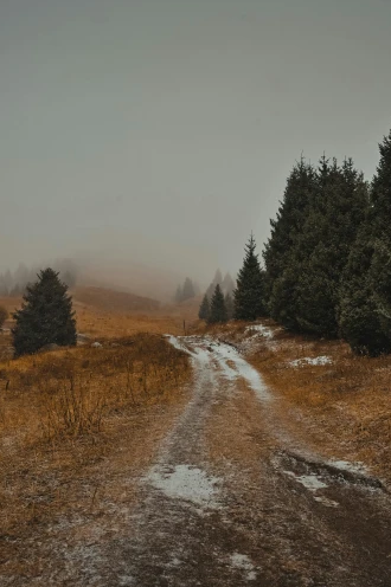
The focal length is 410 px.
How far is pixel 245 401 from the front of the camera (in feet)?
49.3

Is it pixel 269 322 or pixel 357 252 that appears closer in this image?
pixel 357 252

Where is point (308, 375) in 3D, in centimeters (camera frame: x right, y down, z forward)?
(493, 351, 1845)

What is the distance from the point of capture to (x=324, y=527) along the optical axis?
5.95 meters

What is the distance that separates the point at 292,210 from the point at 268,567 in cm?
3687

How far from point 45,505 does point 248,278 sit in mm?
41298

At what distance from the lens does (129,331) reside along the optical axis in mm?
71457

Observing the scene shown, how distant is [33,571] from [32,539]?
747mm

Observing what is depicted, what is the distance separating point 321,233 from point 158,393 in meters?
17.0

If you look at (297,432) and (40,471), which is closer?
(40,471)

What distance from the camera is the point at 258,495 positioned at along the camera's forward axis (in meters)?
6.96

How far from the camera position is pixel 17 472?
25.5 ft

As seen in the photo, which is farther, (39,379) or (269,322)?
(269,322)

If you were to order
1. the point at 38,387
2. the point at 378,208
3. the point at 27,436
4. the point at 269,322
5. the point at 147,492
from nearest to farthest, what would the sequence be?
1. the point at 147,492
2. the point at 27,436
3. the point at 38,387
4. the point at 378,208
5. the point at 269,322

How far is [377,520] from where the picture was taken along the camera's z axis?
6.29m

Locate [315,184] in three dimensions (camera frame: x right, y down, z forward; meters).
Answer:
(11.48, -10.57, 38.47)

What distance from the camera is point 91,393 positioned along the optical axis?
15.4 m

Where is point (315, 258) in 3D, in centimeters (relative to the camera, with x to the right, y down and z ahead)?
(768, -233, 2626)

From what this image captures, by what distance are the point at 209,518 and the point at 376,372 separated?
11.4 m

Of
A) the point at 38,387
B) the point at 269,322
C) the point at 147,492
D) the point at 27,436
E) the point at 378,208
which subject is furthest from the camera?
the point at 269,322

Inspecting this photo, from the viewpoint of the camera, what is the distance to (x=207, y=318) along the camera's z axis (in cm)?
7850

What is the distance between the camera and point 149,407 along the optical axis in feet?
46.0

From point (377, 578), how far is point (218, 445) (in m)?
5.08
